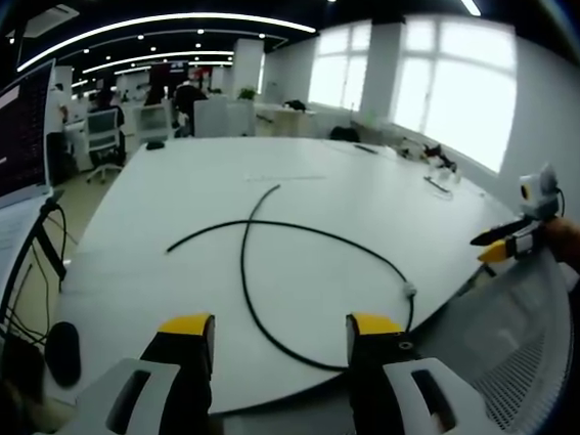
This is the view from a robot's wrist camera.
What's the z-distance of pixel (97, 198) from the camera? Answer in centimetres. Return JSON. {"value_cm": 182.2}
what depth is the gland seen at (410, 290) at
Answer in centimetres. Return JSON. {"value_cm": 33.8}
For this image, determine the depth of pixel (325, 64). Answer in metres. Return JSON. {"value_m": 3.324}
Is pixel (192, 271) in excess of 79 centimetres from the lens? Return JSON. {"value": false}
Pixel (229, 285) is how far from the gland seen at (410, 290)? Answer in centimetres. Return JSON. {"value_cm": 31.8}
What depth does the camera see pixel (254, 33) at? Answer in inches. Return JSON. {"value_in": 149.1}
